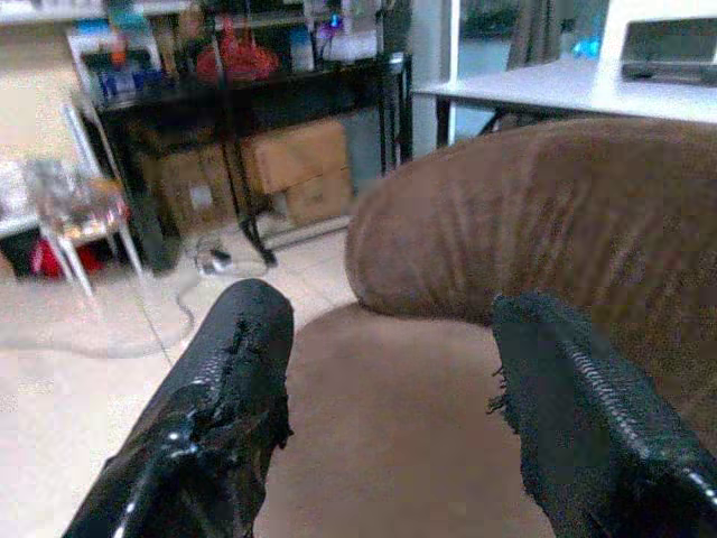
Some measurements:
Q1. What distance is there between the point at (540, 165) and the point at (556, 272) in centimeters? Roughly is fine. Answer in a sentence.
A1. Taking depth into account, the point at (540, 165) and the point at (556, 272) are 18 cm apart.

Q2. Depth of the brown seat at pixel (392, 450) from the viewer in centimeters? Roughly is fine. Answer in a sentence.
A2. The estimated depth of the brown seat at pixel (392, 450) from the camera is 59 cm.

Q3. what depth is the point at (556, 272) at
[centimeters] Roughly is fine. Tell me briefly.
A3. The point at (556, 272) sits 71 cm from the camera.

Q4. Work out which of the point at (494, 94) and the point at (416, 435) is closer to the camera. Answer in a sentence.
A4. Looking at the point at (494, 94) and the point at (416, 435), what sits nearer the lens is the point at (416, 435).

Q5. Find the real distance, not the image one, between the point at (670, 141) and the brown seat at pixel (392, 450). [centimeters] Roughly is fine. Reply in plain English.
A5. Straight-line distance, the point at (670, 141) to the brown seat at pixel (392, 450): 57 cm.

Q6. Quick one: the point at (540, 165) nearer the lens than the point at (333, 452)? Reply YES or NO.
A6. NO

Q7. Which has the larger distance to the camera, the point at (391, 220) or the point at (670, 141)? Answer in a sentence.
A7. Of the point at (391, 220) and the point at (670, 141), the one with the larger depth is the point at (391, 220).

